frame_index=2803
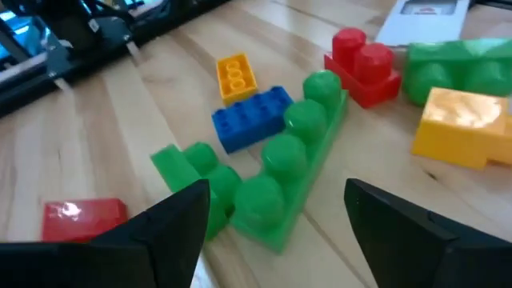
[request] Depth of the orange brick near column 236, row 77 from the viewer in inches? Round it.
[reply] 9
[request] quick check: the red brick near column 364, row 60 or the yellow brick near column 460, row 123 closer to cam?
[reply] yellow brick
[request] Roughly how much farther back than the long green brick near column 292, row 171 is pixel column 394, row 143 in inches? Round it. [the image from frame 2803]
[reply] 1
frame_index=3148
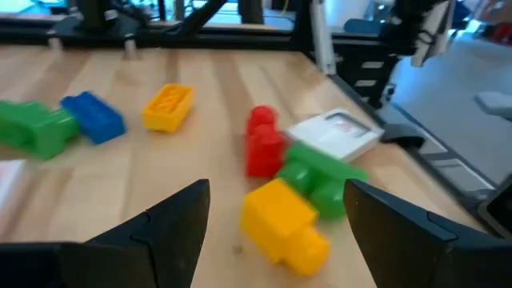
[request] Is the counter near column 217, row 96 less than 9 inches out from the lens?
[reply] No.
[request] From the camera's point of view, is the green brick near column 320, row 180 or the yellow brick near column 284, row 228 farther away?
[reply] green brick
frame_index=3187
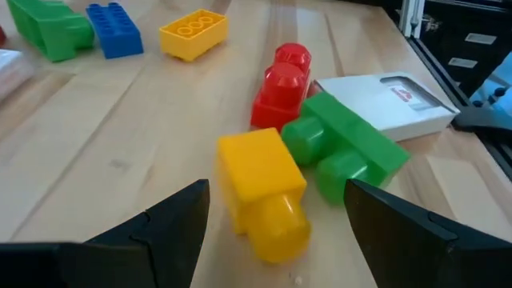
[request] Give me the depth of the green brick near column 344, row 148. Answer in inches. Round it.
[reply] 5
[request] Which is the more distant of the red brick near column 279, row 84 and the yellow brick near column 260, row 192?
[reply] red brick
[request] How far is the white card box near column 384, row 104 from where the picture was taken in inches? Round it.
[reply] 7
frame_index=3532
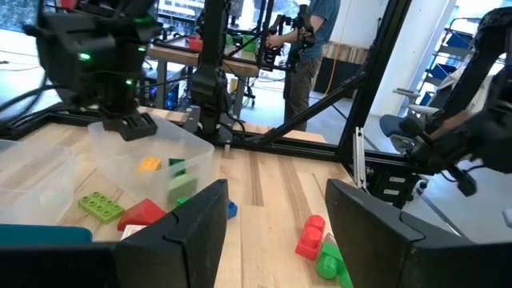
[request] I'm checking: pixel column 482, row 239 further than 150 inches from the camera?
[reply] No.
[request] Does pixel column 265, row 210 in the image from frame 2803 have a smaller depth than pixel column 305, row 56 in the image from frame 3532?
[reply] Yes.
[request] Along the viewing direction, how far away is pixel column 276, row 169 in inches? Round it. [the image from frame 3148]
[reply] 9
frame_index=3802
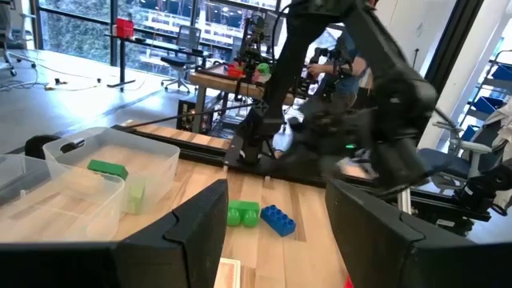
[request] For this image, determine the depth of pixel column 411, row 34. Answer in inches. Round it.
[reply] 142
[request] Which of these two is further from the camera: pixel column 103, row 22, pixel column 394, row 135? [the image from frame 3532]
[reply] pixel column 394, row 135
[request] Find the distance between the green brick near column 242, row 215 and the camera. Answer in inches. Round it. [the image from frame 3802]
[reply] 18
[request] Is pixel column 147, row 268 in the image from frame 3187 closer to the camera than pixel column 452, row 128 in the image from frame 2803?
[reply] Yes.
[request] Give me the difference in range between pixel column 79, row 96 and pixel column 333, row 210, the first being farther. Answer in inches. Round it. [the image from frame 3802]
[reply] 131
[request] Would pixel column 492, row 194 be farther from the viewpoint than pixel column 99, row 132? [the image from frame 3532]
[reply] Yes.
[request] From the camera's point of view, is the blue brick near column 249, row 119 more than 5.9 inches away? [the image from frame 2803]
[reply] Yes.
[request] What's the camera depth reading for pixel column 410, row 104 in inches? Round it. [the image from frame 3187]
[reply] 7
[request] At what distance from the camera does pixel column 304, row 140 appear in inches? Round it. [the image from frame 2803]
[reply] 7
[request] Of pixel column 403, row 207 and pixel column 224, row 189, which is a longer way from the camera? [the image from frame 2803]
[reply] pixel column 224, row 189
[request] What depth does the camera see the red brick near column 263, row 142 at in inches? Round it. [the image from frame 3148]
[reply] 8
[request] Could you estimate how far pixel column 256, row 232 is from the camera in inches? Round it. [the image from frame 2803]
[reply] 5
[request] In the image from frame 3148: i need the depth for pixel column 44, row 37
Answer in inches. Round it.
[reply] 16
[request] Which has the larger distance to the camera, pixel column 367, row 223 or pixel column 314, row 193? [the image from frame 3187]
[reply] pixel column 314, row 193
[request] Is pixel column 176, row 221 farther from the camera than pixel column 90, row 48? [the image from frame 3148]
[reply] No.
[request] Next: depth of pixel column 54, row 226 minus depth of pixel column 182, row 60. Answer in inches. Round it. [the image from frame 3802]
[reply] -147
